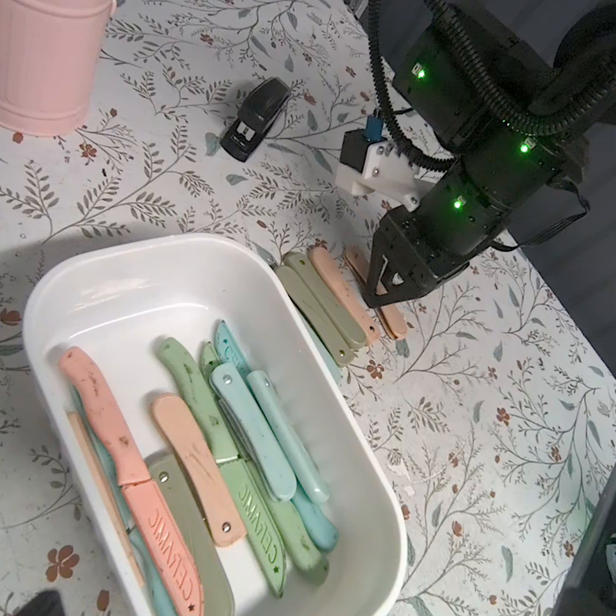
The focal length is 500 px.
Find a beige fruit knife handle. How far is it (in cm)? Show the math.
Location: (320, 257)
Endpoints: (313, 248), (378, 339)
Apparent size = √((378 − 313)² + (339 − 248)²) = 112 px
Real size ≈ 10.0 cm
Depth = focal length × real size / apparent size = 500 × 10.0 / 112 = 44.6 cm
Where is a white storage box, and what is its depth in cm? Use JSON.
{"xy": [119, 298], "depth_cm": 32.3}
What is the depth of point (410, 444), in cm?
43.1
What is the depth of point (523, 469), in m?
0.493
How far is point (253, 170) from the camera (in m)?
0.480
